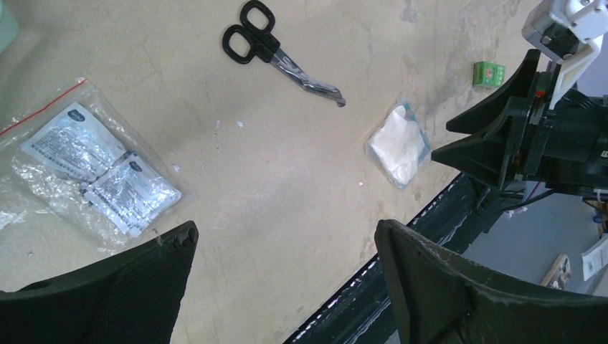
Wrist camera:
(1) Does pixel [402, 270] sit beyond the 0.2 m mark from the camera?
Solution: No.
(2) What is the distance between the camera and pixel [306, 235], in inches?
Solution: 13.7 in.
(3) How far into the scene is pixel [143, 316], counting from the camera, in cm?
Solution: 10.0 cm.
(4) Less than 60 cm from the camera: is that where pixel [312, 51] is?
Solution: Yes.
